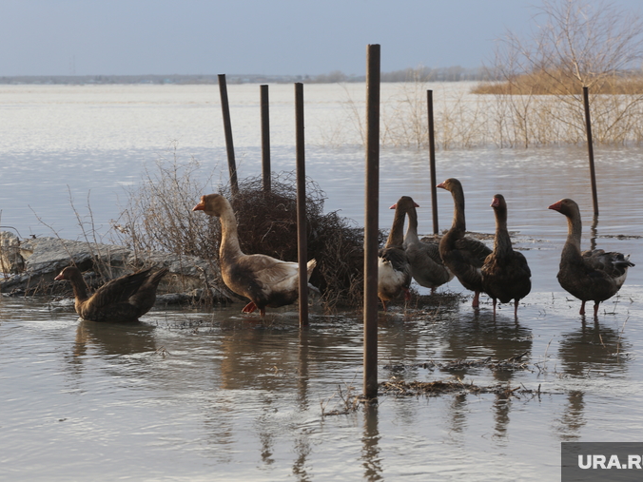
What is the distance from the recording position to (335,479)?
9258 millimetres

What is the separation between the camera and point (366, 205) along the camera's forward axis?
36.8ft

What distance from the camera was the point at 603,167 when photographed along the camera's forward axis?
49.0m

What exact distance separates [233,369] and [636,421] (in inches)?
152

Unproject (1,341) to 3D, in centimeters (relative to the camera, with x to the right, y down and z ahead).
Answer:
(-292, 92, 1567)

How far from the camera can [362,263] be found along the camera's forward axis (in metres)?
19.3

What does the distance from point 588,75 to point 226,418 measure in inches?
1840

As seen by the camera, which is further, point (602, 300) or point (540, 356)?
point (602, 300)

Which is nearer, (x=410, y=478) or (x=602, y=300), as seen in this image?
(x=410, y=478)

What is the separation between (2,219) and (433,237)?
9703mm

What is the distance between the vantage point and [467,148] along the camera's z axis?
209 ft

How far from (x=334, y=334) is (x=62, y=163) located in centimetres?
3991

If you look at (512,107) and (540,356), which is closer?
(540,356)

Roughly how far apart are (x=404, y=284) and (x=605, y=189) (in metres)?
23.3

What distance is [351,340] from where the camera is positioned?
1551cm

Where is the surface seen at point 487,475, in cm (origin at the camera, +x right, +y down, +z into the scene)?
(90, 127, 931)

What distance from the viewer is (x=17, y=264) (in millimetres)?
22554

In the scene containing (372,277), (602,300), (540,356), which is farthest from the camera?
(602,300)

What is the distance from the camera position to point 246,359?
14.3 metres

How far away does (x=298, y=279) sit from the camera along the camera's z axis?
16999 mm

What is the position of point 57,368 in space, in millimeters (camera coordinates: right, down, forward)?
(-2133, 1030, 13894)

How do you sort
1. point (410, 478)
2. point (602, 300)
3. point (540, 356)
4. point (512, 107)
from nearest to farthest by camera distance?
point (410, 478)
point (540, 356)
point (602, 300)
point (512, 107)

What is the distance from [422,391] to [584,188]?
1136 inches
